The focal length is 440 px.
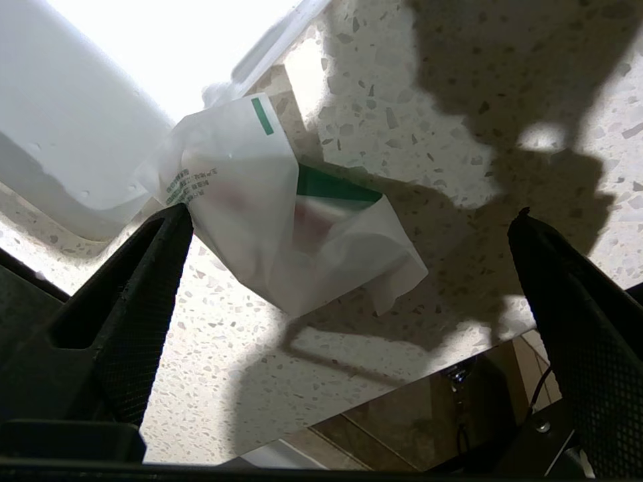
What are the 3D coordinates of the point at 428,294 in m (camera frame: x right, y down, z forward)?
(0.039, 0.019, 0.159)

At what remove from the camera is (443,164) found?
0.130 meters

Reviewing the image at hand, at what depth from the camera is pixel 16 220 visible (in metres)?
0.170

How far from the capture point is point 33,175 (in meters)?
0.156

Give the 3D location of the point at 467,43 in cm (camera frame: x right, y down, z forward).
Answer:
(3.6, -4.9, 11.0)

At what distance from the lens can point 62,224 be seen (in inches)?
6.71

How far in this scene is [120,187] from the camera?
0.154m

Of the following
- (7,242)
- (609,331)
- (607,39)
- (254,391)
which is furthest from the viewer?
(254,391)

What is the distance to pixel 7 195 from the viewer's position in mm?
163

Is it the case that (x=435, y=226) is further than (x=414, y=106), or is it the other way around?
(x=435, y=226)

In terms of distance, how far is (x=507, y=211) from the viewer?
0.444 ft

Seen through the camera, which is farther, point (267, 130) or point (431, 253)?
point (431, 253)

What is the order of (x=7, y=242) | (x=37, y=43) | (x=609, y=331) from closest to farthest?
(x=609, y=331) → (x=37, y=43) → (x=7, y=242)

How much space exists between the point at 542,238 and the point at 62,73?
14.5 centimetres

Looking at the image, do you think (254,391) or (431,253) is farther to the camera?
(254,391)

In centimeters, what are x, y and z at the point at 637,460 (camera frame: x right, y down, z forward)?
(5.1, 3.5, 7.0)

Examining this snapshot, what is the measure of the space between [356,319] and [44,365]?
4.64 inches

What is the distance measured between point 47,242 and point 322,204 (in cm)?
12.4

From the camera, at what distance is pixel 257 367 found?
19.9 centimetres

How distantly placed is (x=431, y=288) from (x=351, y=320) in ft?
0.114

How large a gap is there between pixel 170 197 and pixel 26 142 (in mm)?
65

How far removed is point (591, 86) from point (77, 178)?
162 millimetres

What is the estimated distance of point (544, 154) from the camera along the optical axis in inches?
4.86
